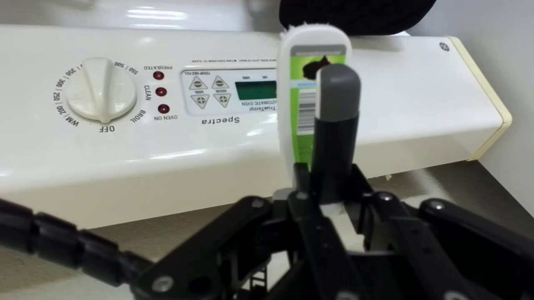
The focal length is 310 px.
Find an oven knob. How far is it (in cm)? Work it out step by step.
Pixel: (101, 95)
Opposite edges: (75, 73), (128, 111)
Size in the image = sqrt((128 - 75)**2 + (111 - 73)**2) = 65 px
Real size ~ 5.0 cm
Distance = focal length * real size / size in the image = 310 * 5.0 / 65 = 23.8 cm
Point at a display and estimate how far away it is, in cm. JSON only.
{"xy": [253, 90], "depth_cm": 29.9}
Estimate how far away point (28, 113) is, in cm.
22.8
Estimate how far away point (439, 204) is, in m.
0.119
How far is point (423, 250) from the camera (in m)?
0.088
